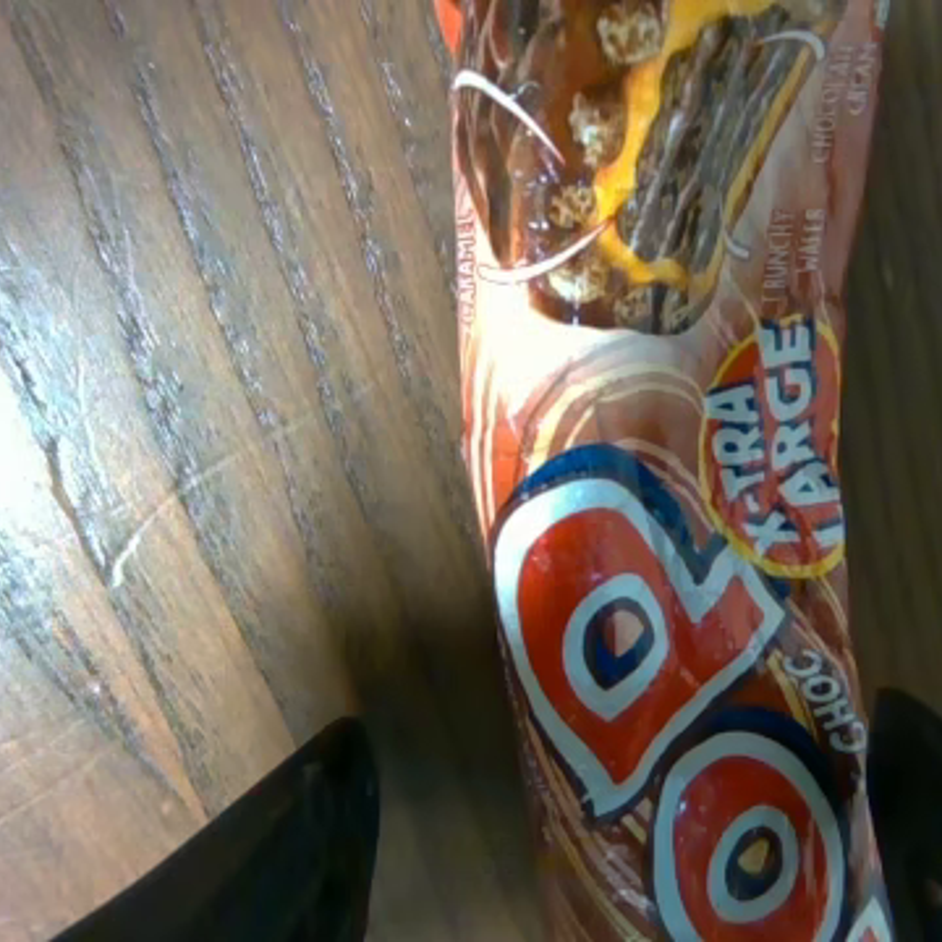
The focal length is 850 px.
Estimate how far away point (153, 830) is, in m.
0.09
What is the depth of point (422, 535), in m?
0.09
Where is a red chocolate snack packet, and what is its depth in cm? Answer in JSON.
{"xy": [663, 116], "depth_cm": 6.5}
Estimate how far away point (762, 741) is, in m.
0.08
